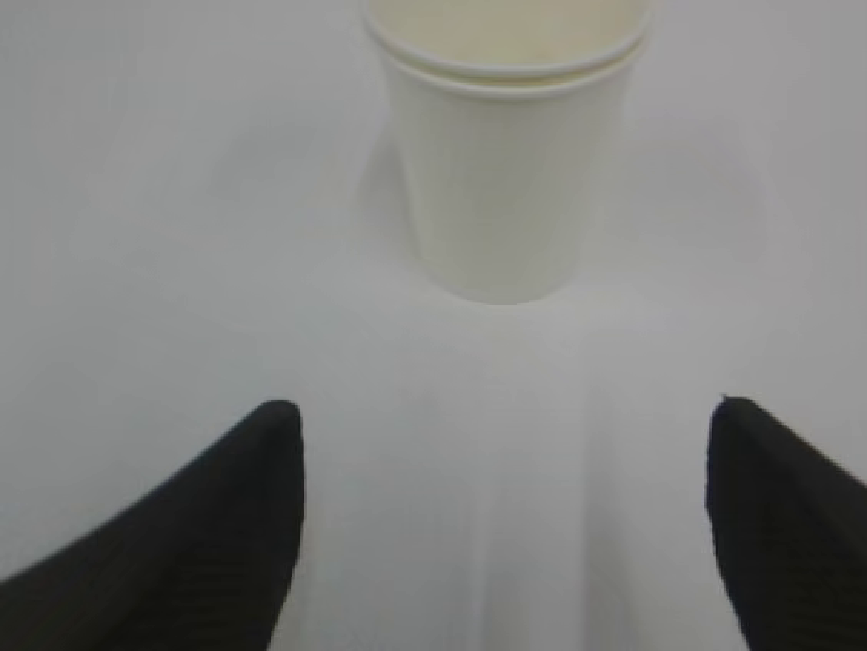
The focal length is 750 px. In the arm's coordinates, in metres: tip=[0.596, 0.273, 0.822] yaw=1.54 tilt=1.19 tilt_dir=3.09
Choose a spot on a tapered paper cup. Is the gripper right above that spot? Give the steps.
Tapered paper cup: pixel (508, 114)
Where the gripper would land: (486, 612)
Gap right in the picture ≈ 0.000 m
Gap up in the picture ≈ 0.082 m
Picture right, in the arm's axes = (cos(yaw), sin(yaw)) = (cos(1.54), sin(1.54)) = (0.031, 1.000)
Picture up, in the arm's axes = (-sin(yaw), cos(yaw)) = (-1.000, 0.031)
Move = gap right × picture right + gap up × picture up = 0.000 × (0.031, 1.000) + 0.082 × (-1.000, 0.031) = (-0.082, 0.003) m
New position = tip + move = (0.596, 0.273) + (-0.082, 0.003) = (0.514, 0.276) m
Length of the move = √((-0.082)² + 0.003²) = 0.082 m
Lined up (within 0.02 m)? 0.082 ≥ 0.02, so no
